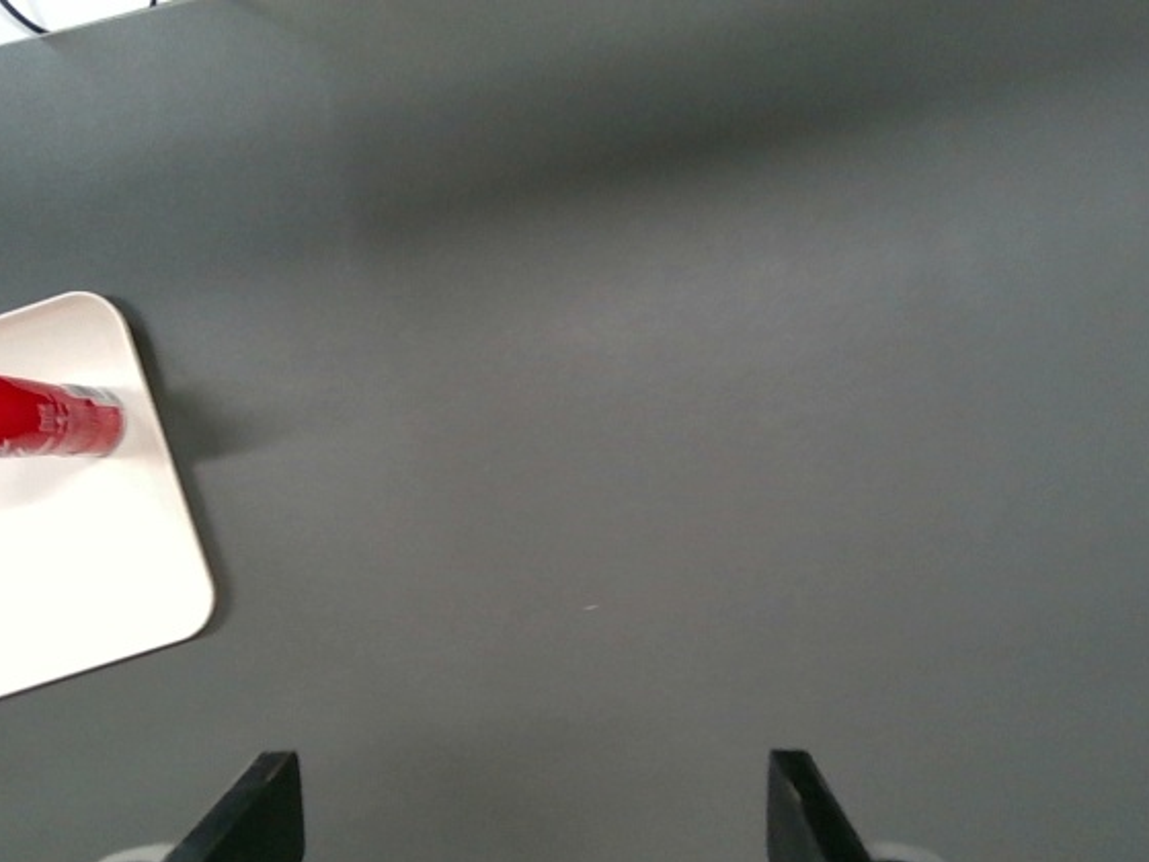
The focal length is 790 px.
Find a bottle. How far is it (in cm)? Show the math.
Location: (13, 417)
Endpoints: (18, 378), (18, 456)
Size in pixels = 456 - 378 = 78 px
Real size: about 5.0 cm
Distance = focal length * real size / size in pixels = 790 * 5.0 / 78 = 50.6 cm
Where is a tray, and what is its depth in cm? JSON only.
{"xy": [159, 553], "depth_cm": 59.1}
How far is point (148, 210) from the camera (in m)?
0.58
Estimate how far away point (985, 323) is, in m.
0.58
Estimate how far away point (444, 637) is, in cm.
59.3
